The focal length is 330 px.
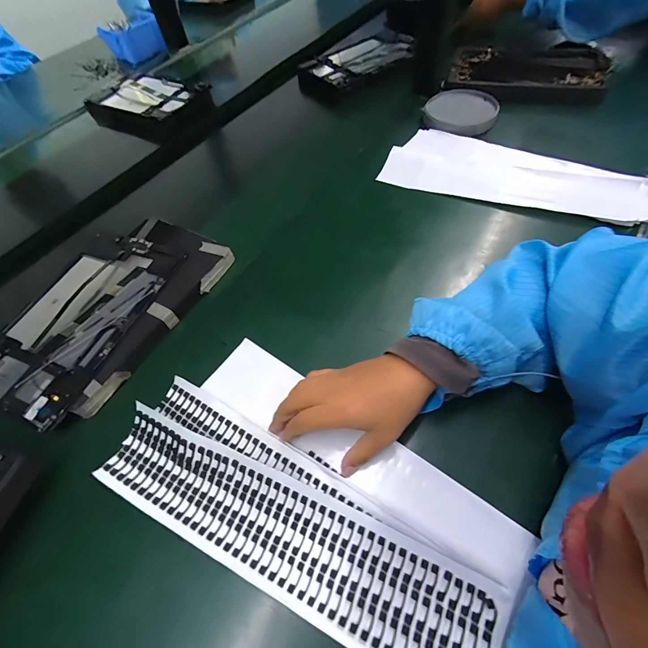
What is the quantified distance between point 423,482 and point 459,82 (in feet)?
2.138

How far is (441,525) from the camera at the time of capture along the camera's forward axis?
257 mm

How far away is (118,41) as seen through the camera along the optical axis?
78.6 centimetres

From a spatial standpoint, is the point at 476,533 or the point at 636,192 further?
the point at 636,192

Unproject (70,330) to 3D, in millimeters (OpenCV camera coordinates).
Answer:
(-285, 7, 370)

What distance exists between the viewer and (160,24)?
2.575ft

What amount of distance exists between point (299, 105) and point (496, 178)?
49.2 cm

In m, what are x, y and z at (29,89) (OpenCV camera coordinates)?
(-0.917, -0.730, 1.021)

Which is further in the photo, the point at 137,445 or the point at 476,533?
the point at 137,445

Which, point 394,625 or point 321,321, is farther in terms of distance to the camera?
point 321,321

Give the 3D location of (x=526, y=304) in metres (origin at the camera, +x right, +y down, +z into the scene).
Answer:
(0.164, -0.016, 0.266)

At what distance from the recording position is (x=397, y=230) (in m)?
0.417

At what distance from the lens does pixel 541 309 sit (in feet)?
0.875

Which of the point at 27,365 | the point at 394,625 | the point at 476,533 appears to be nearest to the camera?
the point at 394,625

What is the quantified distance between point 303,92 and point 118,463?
2.486ft

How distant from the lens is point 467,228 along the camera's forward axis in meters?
0.410

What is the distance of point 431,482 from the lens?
0.890ft

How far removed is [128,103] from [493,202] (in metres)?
0.714

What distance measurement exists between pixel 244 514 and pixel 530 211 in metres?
0.467

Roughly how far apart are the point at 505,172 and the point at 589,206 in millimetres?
120

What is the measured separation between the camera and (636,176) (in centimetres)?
40.8

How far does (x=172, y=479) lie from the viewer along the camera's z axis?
11.11 inches

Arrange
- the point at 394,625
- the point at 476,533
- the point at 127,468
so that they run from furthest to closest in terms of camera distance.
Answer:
1. the point at 127,468
2. the point at 476,533
3. the point at 394,625
